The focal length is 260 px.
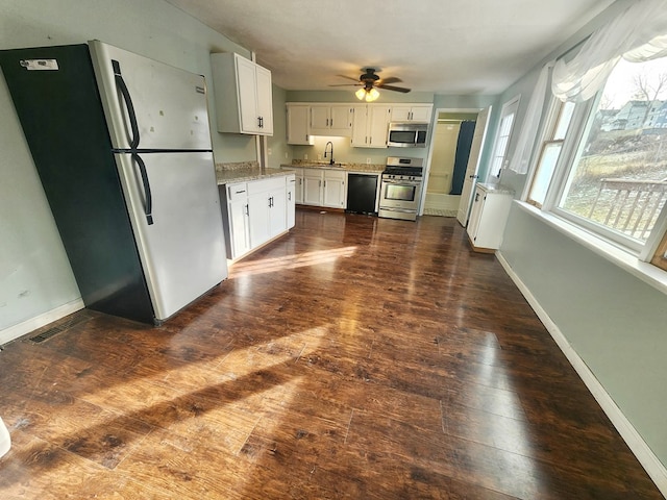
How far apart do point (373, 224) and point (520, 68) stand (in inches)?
114

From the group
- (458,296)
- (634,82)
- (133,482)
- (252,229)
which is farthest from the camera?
(252,229)

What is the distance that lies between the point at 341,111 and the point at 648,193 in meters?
4.87

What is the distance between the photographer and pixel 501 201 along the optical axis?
134 inches

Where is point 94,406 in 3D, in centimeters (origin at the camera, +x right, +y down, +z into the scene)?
(-121, 80, 133)

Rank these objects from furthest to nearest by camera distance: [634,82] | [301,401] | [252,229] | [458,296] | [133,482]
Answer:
[252,229]
[458,296]
[634,82]
[301,401]
[133,482]

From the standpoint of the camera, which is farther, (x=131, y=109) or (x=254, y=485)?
(x=131, y=109)

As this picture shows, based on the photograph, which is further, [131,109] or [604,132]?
[604,132]

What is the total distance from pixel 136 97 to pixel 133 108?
7 cm

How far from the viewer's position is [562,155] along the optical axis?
7.64ft

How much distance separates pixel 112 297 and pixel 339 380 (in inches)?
69.4

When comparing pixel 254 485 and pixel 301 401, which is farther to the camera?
pixel 301 401

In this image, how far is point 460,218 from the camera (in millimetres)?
5203

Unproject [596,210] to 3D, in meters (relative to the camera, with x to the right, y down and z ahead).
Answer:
(1.96, -0.29, 1.96)

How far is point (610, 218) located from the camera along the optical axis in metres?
1.82

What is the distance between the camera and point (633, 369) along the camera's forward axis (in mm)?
1304

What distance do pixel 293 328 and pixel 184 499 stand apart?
3.53 feet

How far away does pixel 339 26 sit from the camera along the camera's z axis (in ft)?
8.27

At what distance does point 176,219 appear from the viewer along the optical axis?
1893mm

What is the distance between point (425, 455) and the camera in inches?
46.4

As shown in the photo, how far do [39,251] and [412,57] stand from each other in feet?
13.4

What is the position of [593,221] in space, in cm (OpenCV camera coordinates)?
(194, -21, 195)

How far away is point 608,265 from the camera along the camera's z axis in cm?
159
